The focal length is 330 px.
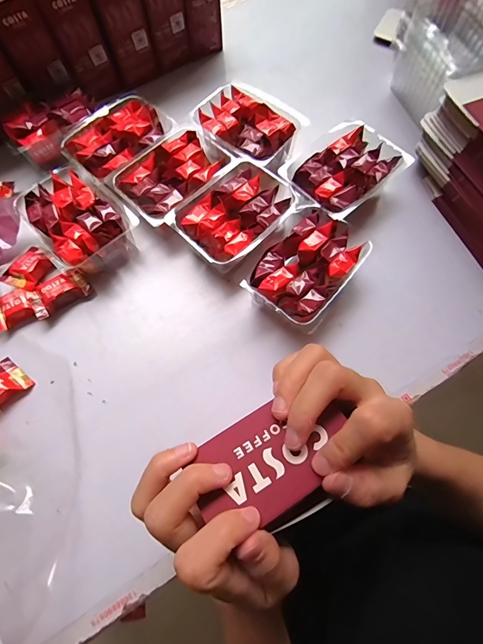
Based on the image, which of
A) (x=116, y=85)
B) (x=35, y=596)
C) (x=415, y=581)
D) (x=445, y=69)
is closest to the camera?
(x=35, y=596)

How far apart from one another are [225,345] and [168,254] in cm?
13.0

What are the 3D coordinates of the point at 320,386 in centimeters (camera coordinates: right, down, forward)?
(4.1, 3.3, 16.9)

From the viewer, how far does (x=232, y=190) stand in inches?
13.74

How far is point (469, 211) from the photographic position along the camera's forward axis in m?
0.346

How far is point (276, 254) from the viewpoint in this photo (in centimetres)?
31.7

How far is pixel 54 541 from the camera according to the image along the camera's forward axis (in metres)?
0.276

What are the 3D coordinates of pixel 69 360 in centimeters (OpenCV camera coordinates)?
(-17.2, 3.9, 33.2)

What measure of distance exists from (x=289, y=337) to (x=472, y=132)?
271 millimetres

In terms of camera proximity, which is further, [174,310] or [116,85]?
[116,85]

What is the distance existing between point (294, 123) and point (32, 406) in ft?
1.328

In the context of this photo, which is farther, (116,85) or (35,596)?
(116,85)

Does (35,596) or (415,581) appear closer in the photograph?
(35,596)

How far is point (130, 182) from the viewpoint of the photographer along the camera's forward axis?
35.8 centimetres

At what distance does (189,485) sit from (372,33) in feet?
2.092

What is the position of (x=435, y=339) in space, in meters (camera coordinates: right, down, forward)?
(0.192, 0.018, 0.325)

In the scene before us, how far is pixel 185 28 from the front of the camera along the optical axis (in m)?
0.439

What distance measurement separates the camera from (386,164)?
0.348m

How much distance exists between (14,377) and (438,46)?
0.553 m

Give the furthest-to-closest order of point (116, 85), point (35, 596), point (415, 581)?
point (116, 85)
point (415, 581)
point (35, 596)

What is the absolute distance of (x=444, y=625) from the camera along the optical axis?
0.288m

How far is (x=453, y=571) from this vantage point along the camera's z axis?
30.3 centimetres

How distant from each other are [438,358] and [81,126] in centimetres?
45.8
